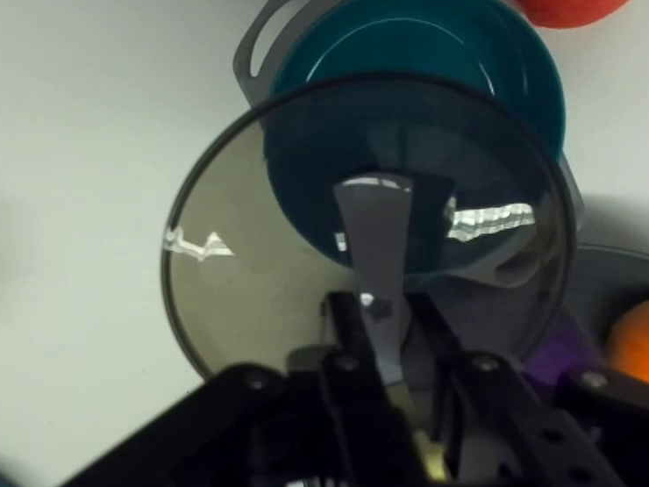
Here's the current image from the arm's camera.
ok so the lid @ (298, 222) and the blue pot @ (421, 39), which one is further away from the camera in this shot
The blue pot is the more distant one.
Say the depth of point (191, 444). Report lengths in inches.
It's roughly 3.9 in from the lens.
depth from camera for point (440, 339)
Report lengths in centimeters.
The camera is 14.3 cm from point (440, 339).
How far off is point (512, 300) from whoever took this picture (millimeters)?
That's 190 mm.
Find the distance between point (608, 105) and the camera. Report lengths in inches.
The camera is 12.8 in from point (608, 105).
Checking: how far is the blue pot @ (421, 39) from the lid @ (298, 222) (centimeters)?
About 13.5 cm apart.
